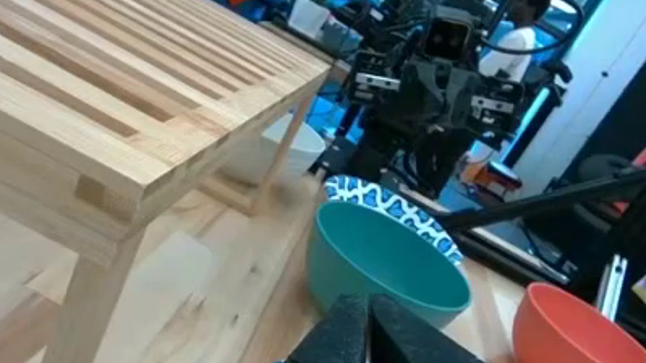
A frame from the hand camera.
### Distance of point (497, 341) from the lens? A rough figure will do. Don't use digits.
five hundred seventy-eight millimetres

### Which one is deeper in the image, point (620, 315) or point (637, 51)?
point (637, 51)

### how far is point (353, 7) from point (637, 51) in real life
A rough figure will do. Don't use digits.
four thousand five hundred sixty-one millimetres

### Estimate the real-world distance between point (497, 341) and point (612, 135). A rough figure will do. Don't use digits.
five thousand nine hundred forty-five millimetres

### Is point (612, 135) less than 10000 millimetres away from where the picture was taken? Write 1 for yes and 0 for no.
1

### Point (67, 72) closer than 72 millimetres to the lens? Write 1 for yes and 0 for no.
0

